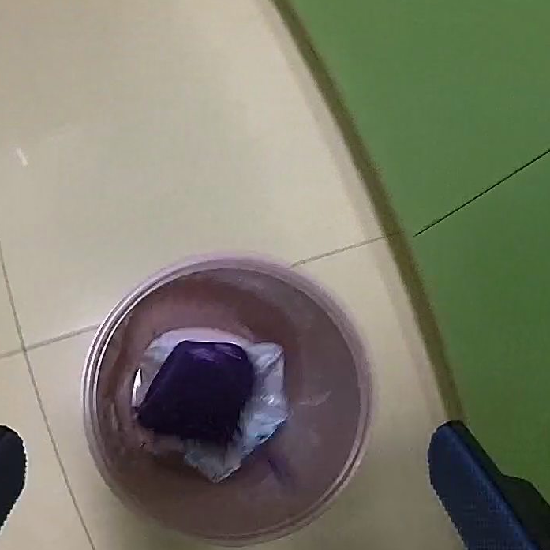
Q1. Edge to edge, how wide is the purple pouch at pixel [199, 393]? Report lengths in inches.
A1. approx. 3.5 in

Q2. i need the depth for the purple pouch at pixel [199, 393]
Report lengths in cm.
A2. approx. 43.9 cm

